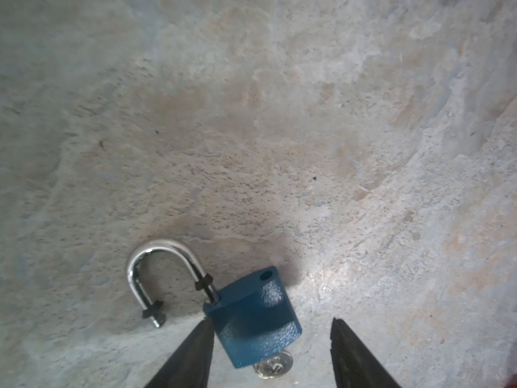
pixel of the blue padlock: <255, 322>
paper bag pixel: Paper bag not visible.
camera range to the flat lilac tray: Not visible.
